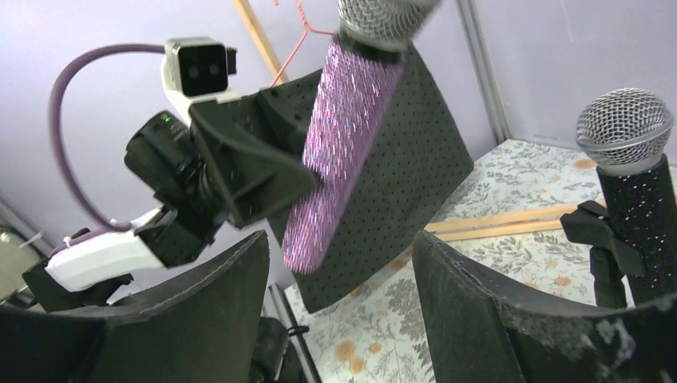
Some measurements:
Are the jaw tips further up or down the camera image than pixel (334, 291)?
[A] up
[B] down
[A]
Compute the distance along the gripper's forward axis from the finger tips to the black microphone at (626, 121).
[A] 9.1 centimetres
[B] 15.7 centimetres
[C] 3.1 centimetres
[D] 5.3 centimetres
[A]
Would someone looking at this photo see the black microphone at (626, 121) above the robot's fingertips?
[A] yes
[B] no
[A]
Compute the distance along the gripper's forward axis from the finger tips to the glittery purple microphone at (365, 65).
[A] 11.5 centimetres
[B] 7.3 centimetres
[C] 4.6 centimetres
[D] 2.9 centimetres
[B]
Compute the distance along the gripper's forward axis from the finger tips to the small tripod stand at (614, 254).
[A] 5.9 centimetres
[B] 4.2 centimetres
[A]
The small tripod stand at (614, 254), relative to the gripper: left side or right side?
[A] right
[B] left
[A]
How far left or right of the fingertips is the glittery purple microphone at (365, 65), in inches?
0.5 inches to the right
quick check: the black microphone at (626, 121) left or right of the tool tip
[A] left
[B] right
[B]
